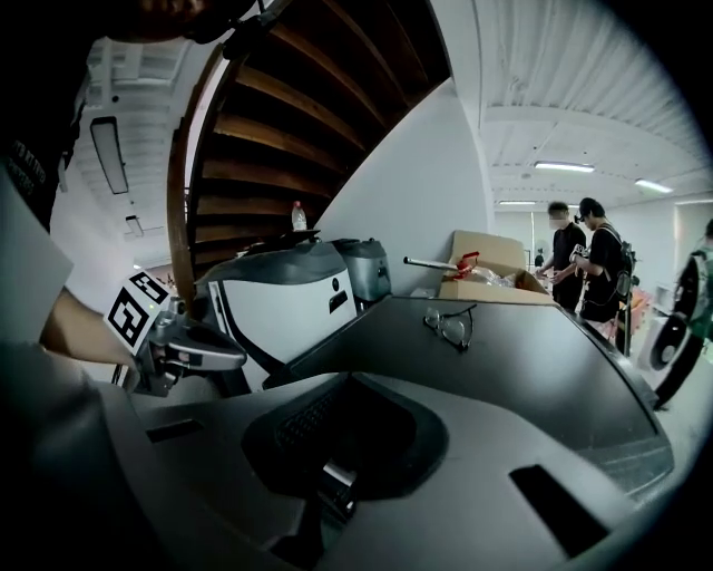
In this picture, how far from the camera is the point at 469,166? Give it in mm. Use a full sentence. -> The distance from the camera to the point at 469,166 is 1010 mm.
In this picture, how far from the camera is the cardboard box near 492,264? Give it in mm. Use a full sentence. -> The distance from the camera to the cardboard box near 492,264 is 1013 mm.
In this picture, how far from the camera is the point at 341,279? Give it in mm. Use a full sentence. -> The distance from the camera to the point at 341,279 is 693 mm.
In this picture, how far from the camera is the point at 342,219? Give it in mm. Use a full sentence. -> The distance from the camera to the point at 342,219 is 1653 mm.
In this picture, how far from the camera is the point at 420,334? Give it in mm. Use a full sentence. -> The distance from the camera to the point at 420,334 is 351 mm.
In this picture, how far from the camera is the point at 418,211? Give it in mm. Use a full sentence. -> The distance from the camera to the point at 418,211 is 1313 mm.
